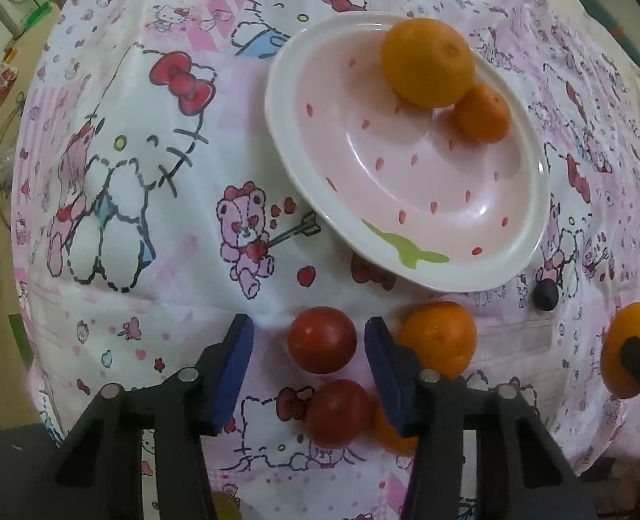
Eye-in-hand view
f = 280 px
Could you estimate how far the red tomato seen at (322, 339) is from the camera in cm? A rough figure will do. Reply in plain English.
Measured from the camera, the red tomato seen at (322, 339) is 11 centimeters away.
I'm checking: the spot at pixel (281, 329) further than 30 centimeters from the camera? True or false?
False.
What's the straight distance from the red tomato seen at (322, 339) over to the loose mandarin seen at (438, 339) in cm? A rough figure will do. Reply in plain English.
The vector from the red tomato seen at (322, 339) to the loose mandarin seen at (438, 339) has a length of 5 centimeters.
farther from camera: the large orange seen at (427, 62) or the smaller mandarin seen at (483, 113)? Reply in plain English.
Of the pair the large orange seen at (427, 62) and the smaller mandarin seen at (483, 113), the one farther out is the smaller mandarin.
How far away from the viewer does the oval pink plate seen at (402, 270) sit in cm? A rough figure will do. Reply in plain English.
The z-distance from the camera to the oval pink plate seen at (402, 270) is 12 centimeters.
